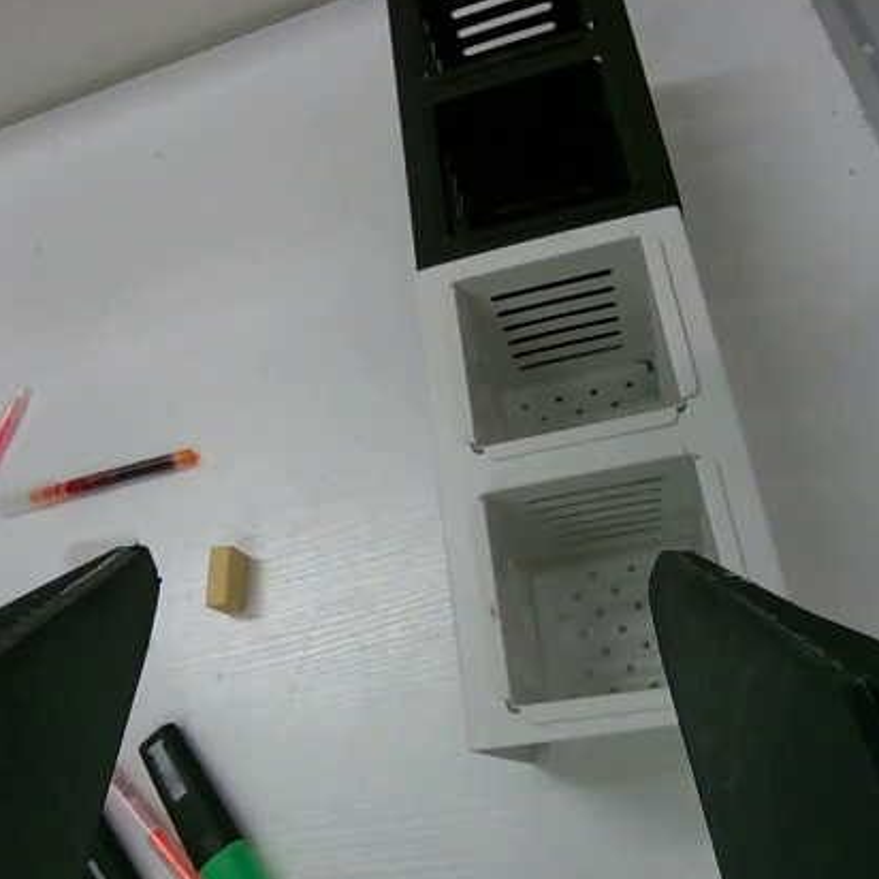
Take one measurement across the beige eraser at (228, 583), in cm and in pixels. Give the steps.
Actual size ≈ 3.4 cm
Endpoints: (228, 547), (228, 611)
Size in the image = 611 − 547 = 64 px
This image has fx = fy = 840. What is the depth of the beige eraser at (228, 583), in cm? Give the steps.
Distance = focal length × actual size ÷ size in the image = 840 × 3.4 ÷ 64 = 44.6 cm
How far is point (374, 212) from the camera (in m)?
0.53
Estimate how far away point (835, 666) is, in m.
0.09
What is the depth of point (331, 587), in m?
0.45
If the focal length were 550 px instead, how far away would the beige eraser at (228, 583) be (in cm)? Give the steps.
Distance = focal length × actual size ÷ size in the image = 550 × 3.4 ÷ 64 = 29.2 cm
